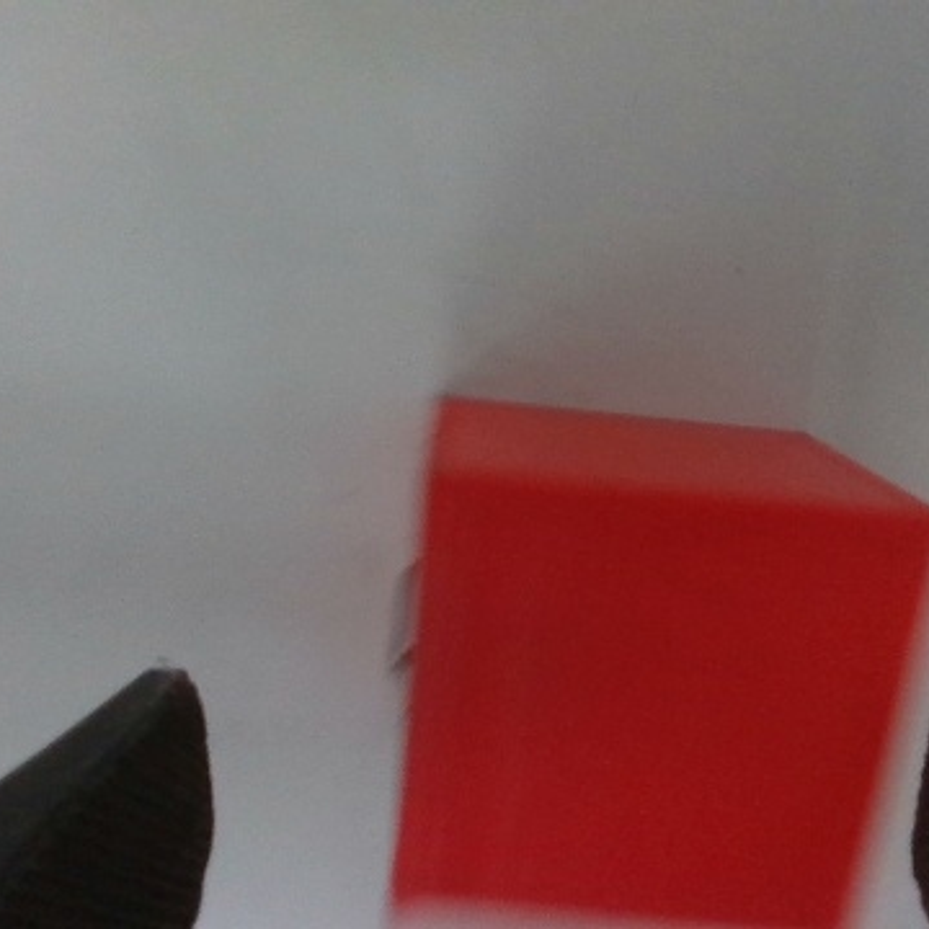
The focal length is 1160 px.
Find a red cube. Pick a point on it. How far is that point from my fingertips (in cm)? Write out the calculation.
Where the fingertips would meet: pixel (550, 785), depth ≈ 11.9 cm
Red cube: pixel (677, 566), depth ≈ 11.1 cm
Ahead = object depth − fingertip depth = 11.1 − 11.9 = -0.8 cm
Right of the fingertips ≈ 1.2 cm
Down from the fingertips ≈ -2.3 cm
Distance = √(ahead² + right² + down²) = √((-0.8)² + 1.2² + (-2.3)²) = 2.7 cm
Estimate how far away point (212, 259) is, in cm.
13.7
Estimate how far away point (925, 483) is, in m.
0.150
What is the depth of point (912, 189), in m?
0.141
